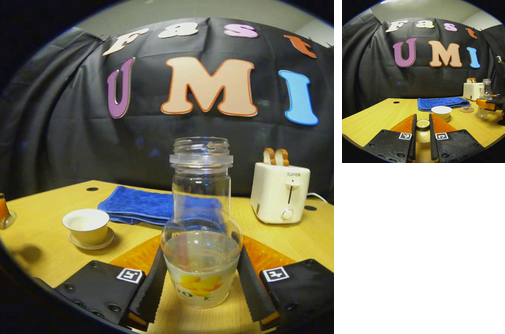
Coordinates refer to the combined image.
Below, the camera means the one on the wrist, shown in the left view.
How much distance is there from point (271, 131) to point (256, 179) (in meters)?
0.227

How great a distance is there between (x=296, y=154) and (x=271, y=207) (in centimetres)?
32.3

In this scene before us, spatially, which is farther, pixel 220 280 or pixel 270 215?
pixel 270 215

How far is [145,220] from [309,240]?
376 mm

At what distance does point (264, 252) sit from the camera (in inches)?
3.19

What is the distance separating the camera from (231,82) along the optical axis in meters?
0.453

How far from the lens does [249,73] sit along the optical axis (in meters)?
0.422

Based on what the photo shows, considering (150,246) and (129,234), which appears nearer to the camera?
(150,246)

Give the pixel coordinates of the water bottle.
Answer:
(201, 232)

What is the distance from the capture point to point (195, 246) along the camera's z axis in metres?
0.088

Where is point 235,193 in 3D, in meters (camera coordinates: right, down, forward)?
(0.273, 0.122, 0.543)

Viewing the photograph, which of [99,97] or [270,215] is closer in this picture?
[270,215]

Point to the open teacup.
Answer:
[86,226]

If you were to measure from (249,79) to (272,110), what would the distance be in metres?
0.177

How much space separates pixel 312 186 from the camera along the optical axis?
0.380 m

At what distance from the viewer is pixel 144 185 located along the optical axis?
662 millimetres

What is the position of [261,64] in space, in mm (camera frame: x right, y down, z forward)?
(363, -527, 396)

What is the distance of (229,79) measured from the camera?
1.488 ft

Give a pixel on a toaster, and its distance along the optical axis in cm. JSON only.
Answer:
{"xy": [280, 192], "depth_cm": 26.1}

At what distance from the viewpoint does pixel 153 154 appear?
0.610 meters
